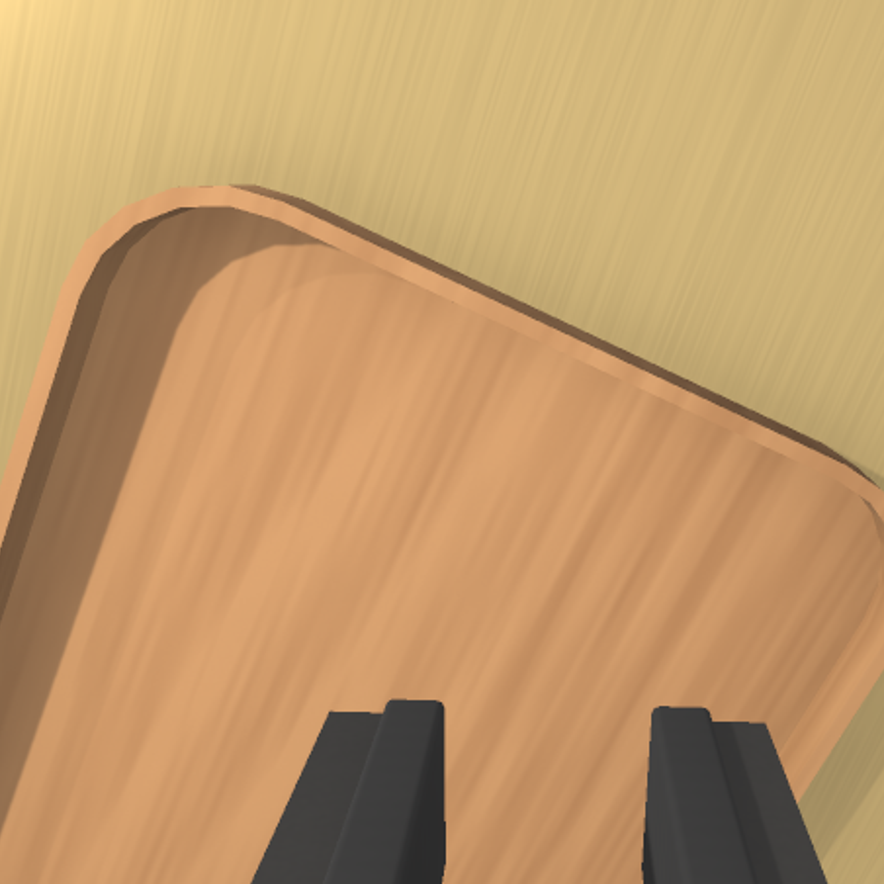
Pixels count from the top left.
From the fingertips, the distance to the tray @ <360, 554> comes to 10.0 cm.
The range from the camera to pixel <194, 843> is 20.4 cm.
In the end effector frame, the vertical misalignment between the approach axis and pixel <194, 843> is 8.0 cm down.
